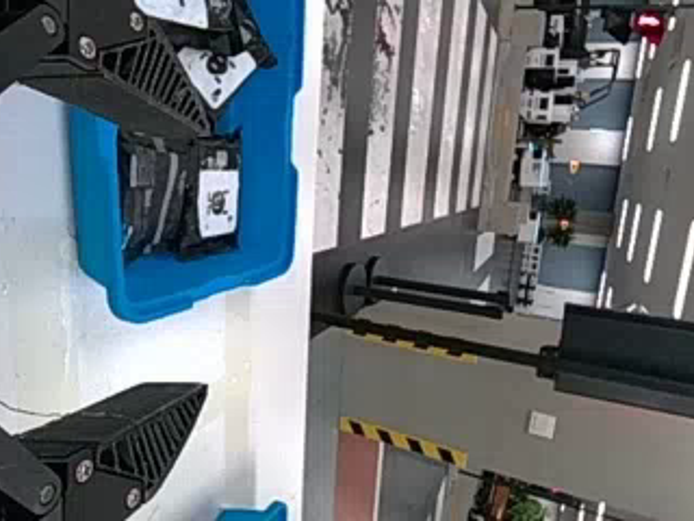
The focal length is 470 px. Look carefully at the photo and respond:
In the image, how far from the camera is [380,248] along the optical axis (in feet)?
10.569

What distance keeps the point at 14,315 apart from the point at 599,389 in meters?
1.799

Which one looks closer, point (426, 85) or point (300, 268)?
point (300, 268)

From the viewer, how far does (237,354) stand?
0.604 m

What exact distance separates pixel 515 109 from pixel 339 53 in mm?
5675

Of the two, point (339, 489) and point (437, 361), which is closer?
point (437, 361)

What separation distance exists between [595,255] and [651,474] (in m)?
10.098

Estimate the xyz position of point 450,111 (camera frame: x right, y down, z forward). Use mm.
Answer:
(971, -1398, 4350)

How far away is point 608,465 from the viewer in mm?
2286

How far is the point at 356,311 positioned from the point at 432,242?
1.812 metres

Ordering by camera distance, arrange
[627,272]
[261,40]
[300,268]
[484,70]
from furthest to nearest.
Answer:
[627,272]
[484,70]
[300,268]
[261,40]

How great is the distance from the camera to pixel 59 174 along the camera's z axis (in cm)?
36.6

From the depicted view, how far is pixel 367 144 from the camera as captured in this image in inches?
108.88

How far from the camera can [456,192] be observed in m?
5.123

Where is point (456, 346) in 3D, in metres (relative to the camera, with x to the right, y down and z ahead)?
(0.418, 0.326, 1.767)

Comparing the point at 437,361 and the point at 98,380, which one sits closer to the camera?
the point at 98,380

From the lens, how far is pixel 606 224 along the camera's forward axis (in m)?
10.903

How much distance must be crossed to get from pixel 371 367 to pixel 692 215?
202.21 inches

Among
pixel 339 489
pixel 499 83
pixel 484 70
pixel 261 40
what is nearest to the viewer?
pixel 261 40

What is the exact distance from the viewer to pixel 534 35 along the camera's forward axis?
6.219 m

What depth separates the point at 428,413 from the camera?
2.671 m

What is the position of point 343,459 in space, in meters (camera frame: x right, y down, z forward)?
(-0.019, 1.368, 3.233)

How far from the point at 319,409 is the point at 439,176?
8.265 feet
